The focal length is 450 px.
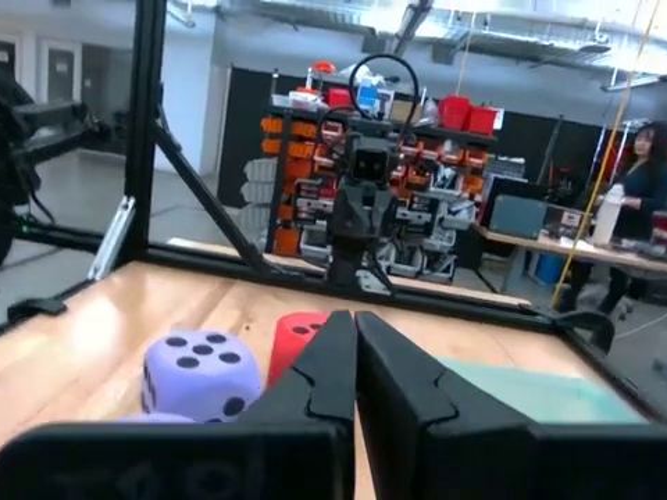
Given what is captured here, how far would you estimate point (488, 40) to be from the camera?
15.316ft

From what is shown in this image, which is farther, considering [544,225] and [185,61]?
[185,61]

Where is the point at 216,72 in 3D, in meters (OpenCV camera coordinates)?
(-1.268, -1.903, 4.776)

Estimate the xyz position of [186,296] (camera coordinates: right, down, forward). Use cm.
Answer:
(-21.4, 6.8, 64.2)

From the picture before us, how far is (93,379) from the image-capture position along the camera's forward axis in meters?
0.411

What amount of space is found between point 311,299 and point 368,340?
0.638 metres

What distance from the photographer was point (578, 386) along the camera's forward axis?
45.2 cm

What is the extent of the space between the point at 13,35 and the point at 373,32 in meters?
3.663

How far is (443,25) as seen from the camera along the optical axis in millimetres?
4630

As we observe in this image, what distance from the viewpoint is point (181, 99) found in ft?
15.795

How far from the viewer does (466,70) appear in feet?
15.530

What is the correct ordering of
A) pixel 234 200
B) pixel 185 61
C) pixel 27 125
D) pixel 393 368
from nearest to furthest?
pixel 393 368
pixel 27 125
pixel 234 200
pixel 185 61

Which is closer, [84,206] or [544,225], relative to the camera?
[544,225]

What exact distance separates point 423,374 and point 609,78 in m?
5.621

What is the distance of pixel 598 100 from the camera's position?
15.390 feet

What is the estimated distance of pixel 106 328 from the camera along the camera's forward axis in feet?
1.672

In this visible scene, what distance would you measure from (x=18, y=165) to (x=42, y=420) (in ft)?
1.809
